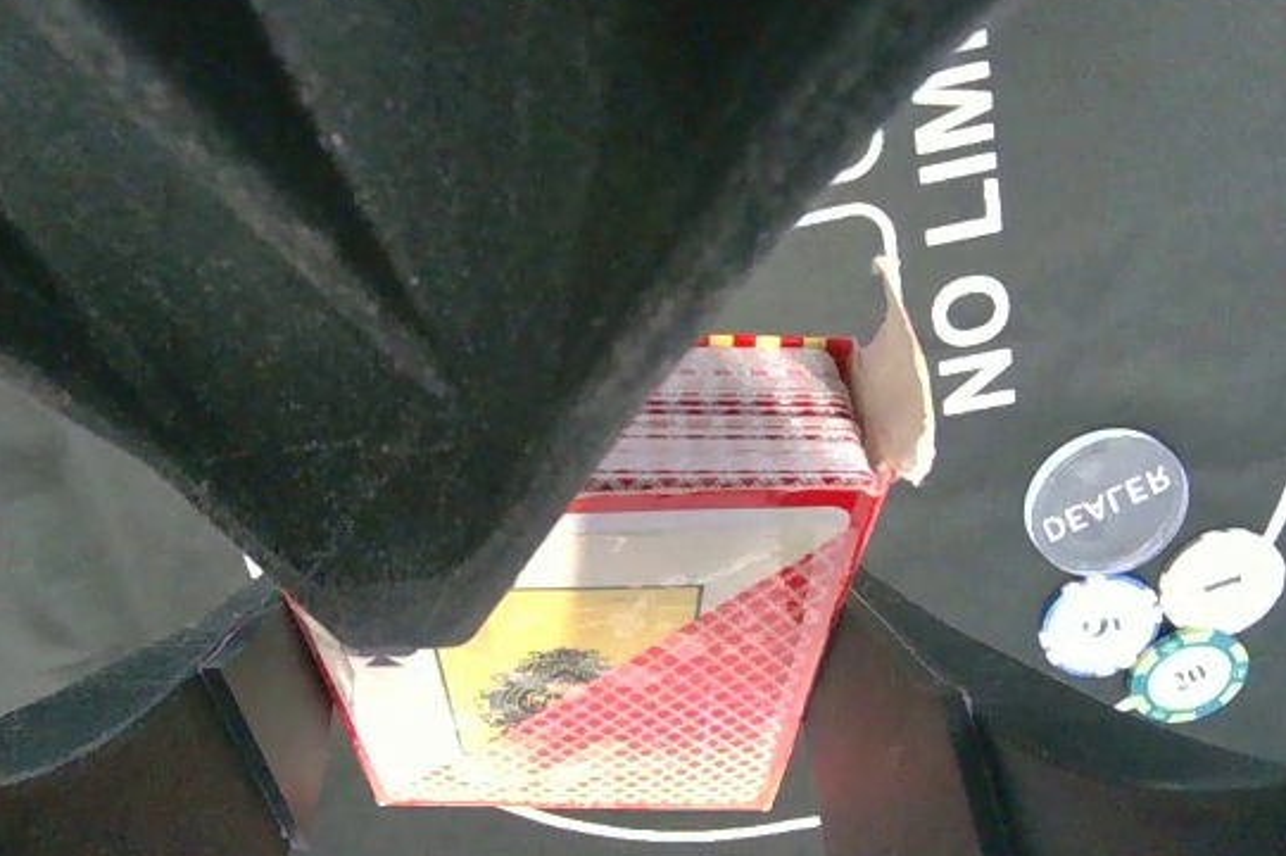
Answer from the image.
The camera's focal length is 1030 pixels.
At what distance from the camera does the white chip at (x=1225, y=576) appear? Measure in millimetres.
Maybe 339 mm.

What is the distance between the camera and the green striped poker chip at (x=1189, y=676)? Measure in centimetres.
35.2 cm from the camera.

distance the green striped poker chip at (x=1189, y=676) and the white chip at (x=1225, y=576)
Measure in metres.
Just about 0.039 m.

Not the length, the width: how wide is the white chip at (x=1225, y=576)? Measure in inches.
I'd estimate 1.6 in.

